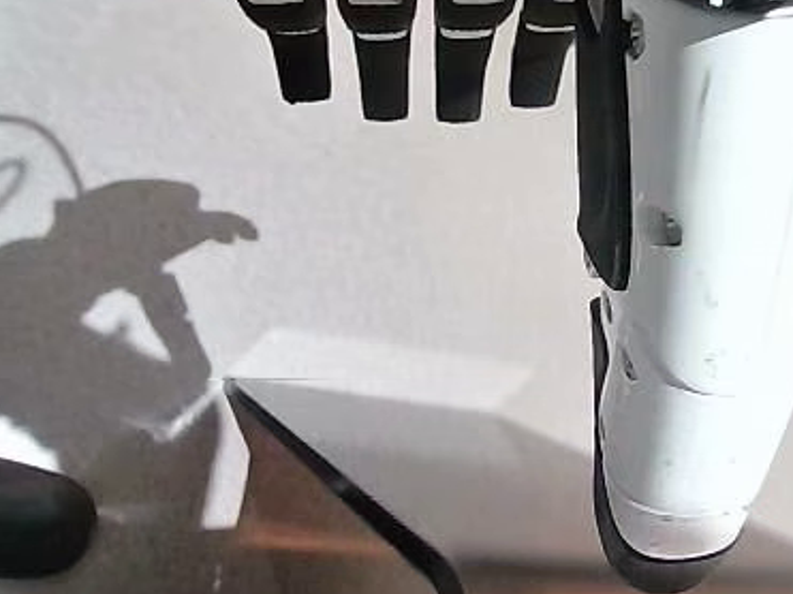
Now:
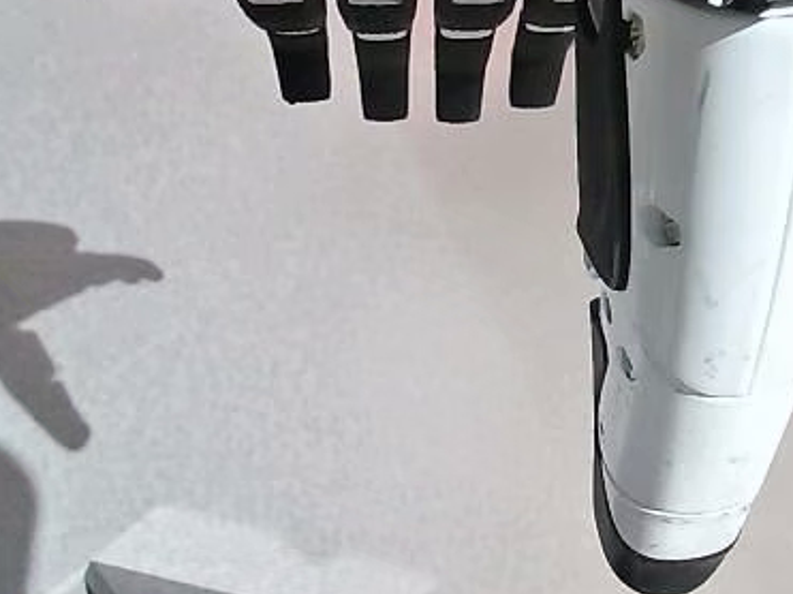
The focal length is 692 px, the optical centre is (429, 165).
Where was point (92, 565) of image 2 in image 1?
[229, 379]
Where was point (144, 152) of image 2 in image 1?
[194, 21]
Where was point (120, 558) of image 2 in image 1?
[250, 370]
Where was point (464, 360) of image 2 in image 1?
[537, 177]
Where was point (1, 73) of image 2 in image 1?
out of view
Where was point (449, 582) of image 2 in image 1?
[546, 370]
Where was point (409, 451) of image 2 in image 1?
[493, 263]
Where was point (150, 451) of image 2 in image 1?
[257, 285]
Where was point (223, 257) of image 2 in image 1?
[288, 109]
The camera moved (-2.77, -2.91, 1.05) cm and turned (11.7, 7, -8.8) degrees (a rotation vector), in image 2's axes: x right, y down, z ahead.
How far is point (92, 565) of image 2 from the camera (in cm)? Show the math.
Match in image 1: (229, 379)
Lens distortion: small
Corrected for the turn = (229, 379) rotated by (-11.7, -7, 8.8) degrees = (64, 516)
Parallax in y = 516 - 565 = -49 px
Pixels from centre = 516 - 165 = 351 px
Depth = (focal length * move down - pixels from centre * move ahead) / parallax = (692 * (-2.91) - 351 * 1.05) / (-49) = (-2013.72 - 368.55) / (-49) = -2382.27 / (-49) = 48.6 cm
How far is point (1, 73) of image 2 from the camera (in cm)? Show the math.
Match in image 1: out of view, so can't triangulate
Estimated depth ~ 56.1 cm
